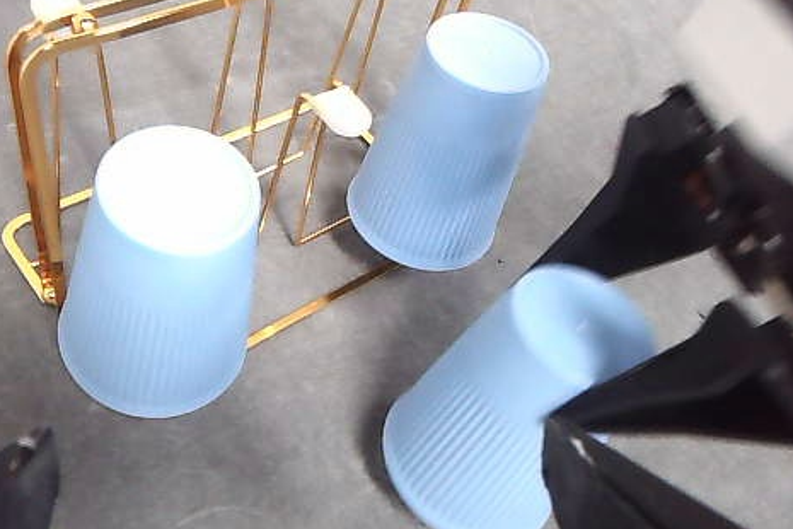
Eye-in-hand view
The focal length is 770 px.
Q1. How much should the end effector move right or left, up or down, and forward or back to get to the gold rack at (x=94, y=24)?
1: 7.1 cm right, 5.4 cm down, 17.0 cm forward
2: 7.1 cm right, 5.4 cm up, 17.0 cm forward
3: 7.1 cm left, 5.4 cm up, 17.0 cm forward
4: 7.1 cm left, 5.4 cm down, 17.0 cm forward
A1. 3

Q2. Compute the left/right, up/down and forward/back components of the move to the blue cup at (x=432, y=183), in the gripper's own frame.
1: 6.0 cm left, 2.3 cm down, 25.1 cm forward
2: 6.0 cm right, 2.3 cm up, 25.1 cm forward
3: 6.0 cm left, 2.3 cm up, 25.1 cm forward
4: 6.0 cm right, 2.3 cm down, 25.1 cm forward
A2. 4

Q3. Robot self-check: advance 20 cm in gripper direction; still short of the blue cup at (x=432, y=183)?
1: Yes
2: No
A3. 1

